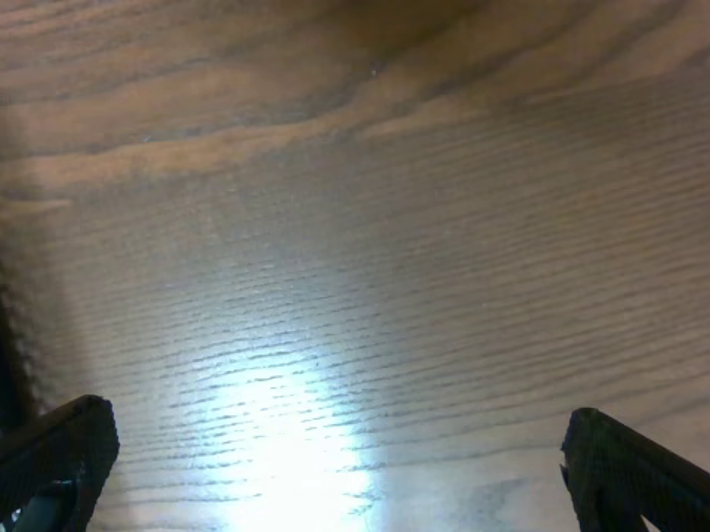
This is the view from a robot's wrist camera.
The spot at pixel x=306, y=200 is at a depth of 22.1 cm.
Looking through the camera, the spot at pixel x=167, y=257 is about 22.7 cm away.
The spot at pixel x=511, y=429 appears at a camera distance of 23.9 cm.
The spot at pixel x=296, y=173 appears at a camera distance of 21.9 cm.
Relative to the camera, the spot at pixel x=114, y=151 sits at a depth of 21.8 cm.
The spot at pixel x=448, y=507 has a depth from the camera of 24.8 cm.
